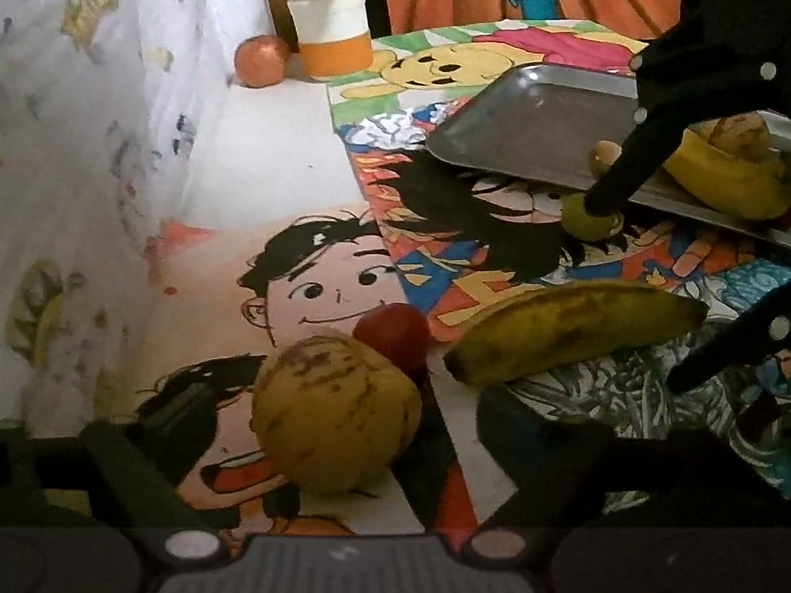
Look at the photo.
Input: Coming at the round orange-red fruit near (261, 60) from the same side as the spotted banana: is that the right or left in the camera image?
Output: Right
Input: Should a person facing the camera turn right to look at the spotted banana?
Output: No
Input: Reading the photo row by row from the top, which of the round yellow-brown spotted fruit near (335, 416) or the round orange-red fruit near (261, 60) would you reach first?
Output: The round orange-red fruit
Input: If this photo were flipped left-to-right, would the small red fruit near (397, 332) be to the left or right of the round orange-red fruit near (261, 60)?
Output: Left
